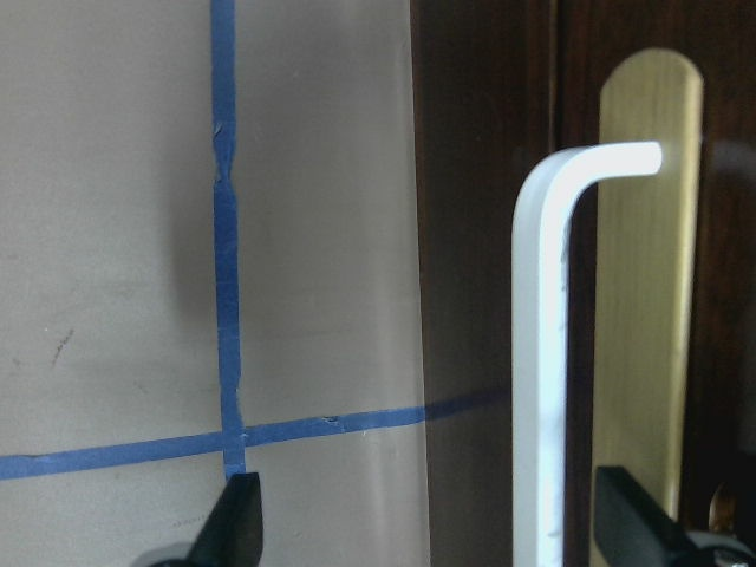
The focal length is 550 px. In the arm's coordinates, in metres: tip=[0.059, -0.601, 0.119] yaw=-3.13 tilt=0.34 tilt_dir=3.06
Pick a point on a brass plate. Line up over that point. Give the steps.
Brass plate: pixel (645, 295)
Spot straight below the gripper: (325, 366)
Offset right in the image ~ 0.044 m
Offset up in the image ~ 0.057 m
Image right, in the arm's axes = (cos(yaw), sin(yaw)) = (cos(-3.13), sin(-3.13)) = (-1.000, -0.012)
Image up, in the arm's axes = (-sin(yaw), cos(yaw)) = (0.012, -1.000)
Move = offset right * image right + offset up * image up = 0.044 * (-1.000, -0.012) + 0.057 * (0.012, -1.000) = (-0.043, -0.058) m
New position = tip + move = (0.059, -0.601) + (-0.043, -0.058) = (0.016, -0.659) m
Length of the move = sqrt((-0.043)**2 + (-0.058)**2) = 0.072 m
Lined up before the move (within 0.02 m)? 0.072 >= 0.02, so no
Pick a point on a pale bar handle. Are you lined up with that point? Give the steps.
Pale bar handle: pixel (536, 353)
Spot straight below the gripper: (325, 366)
Offset right in the image ~ 0.015 m
Offset up in the image ~ 0.046 m
Image right, in the arm's axes = (cos(yaw), sin(yaw)) = (cos(-3.13), sin(-3.13)) = (-1.000, -0.012)
Image up, in the arm's axes = (-sin(yaw), cos(yaw)) = (0.012, -1.000)
Move = offset right * image right + offset up * image up = 0.015 * (-1.000, -0.012) + 0.046 * (0.012, -1.000) = (-0.014, -0.046) m
New position = tip + move = (0.059, -0.601) + (-0.014, -0.046) = (0.045, -0.647) m
Length of the move = sqrt((-0.014)**2 + (-0.046)**2) = 0.048 m
Lined up (within 0.02 m)? 0.048 >= 0.02, so no
